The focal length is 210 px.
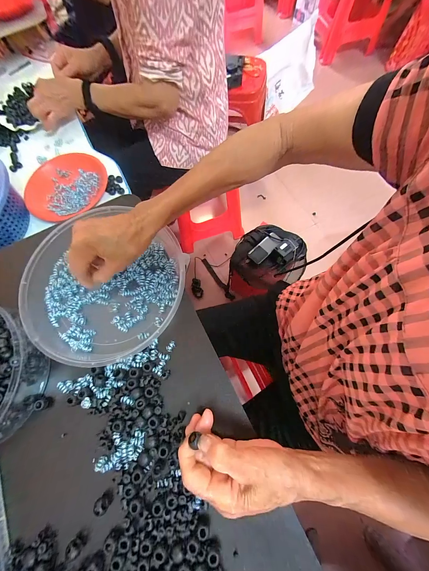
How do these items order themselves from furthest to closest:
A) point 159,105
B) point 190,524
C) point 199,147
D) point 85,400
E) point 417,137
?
point 199,147 > point 159,105 > point 85,400 > point 190,524 > point 417,137

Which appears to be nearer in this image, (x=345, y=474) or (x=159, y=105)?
(x=345, y=474)

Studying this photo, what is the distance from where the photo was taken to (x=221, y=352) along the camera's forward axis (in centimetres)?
50.1

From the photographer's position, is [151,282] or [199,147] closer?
[151,282]

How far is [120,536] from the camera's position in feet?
0.757

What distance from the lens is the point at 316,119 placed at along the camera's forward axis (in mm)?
239

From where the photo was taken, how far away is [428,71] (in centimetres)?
16.5

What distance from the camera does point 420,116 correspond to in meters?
0.178

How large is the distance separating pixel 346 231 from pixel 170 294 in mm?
1229

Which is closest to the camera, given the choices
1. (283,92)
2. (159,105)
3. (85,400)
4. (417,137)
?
(417,137)

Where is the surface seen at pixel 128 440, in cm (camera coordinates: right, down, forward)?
(-10.5, 19.0, 25.9)

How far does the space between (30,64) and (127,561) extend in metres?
1.308

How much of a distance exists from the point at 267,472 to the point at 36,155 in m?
0.849

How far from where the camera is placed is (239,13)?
5.525 feet

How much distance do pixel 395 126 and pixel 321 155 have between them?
8.4 centimetres

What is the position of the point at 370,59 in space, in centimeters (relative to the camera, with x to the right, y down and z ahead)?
(119.7, -174.5, 166.4)

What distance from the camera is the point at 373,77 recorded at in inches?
69.66

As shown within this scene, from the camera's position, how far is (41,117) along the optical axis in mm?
556

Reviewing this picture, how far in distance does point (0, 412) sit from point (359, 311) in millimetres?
427

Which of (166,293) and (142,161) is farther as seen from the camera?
(142,161)

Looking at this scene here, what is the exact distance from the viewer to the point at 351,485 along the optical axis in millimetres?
231

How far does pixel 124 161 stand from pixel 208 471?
0.793 metres

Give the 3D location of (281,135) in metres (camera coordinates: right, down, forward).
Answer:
(0.084, -0.190, 0.272)
